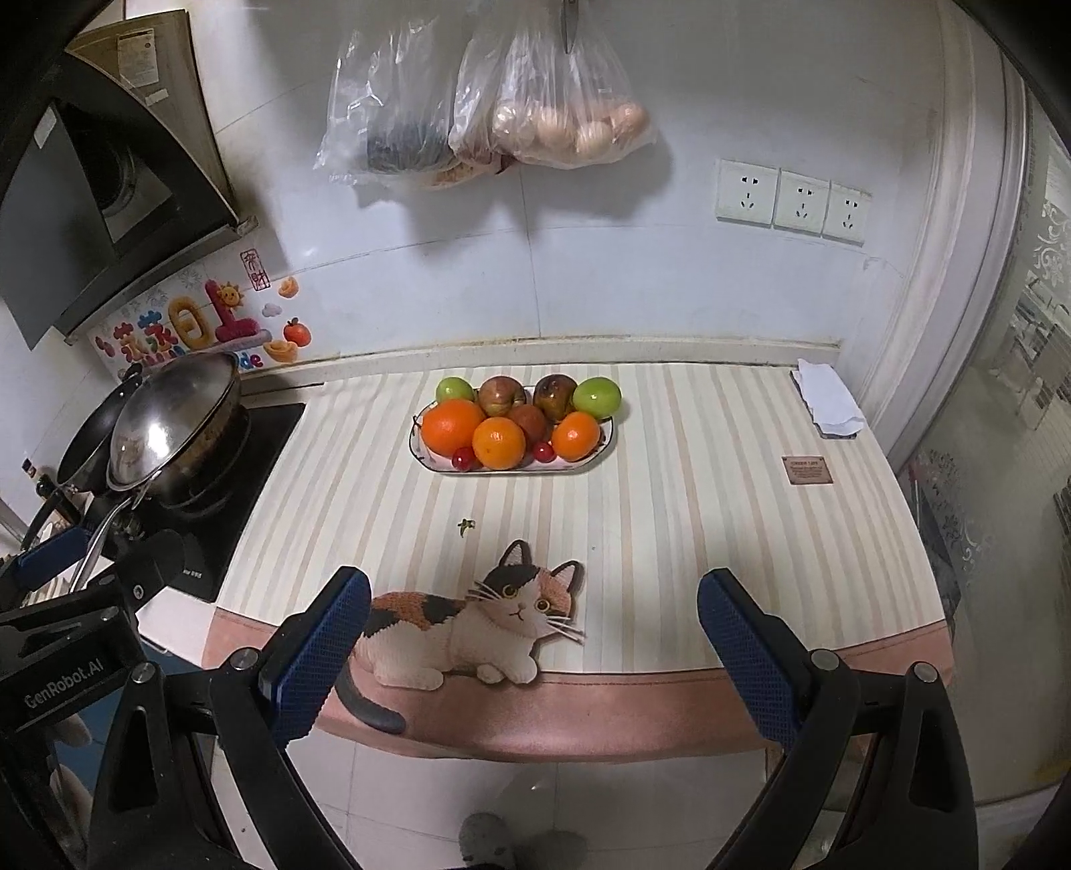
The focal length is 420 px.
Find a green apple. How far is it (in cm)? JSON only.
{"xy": [596, 397], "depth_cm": 51.0}
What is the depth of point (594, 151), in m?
0.350
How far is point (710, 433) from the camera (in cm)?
54.3
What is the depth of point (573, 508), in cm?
48.9
